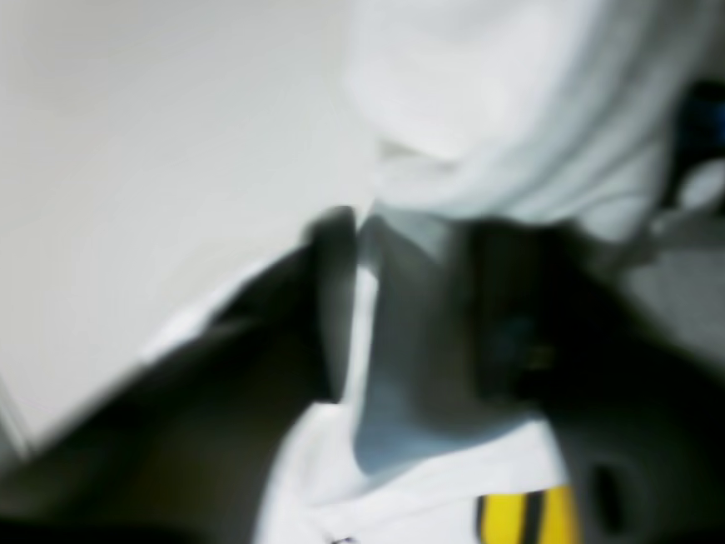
Euclidean the surface at (49, 11)–the surface at (174, 129):
8.1 centimetres
the surface at (174, 129) depth estimate:
17.6 centimetres
the surface at (183, 132) z-depth:
17.4 centimetres
